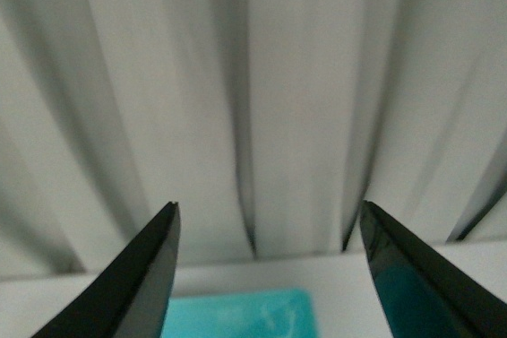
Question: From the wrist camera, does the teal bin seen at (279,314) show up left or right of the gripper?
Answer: right

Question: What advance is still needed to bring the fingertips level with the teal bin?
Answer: roughly 142 mm

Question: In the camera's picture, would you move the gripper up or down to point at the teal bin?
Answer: down

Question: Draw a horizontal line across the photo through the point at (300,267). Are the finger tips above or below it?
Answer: above

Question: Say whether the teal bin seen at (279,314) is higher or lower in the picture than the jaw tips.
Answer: lower

